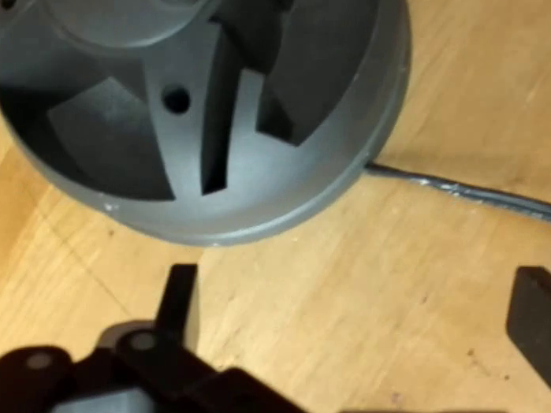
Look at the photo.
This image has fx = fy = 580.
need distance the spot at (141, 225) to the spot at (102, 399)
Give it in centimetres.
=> 10.3 centimetres.
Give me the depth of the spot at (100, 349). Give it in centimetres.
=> 11.7 centimetres.
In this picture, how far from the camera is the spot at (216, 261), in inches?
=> 9.8 inches.
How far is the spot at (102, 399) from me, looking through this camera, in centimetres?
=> 10.9 centimetres.
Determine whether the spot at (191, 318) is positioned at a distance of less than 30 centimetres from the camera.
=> Yes.
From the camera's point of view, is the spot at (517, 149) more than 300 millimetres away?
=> No.
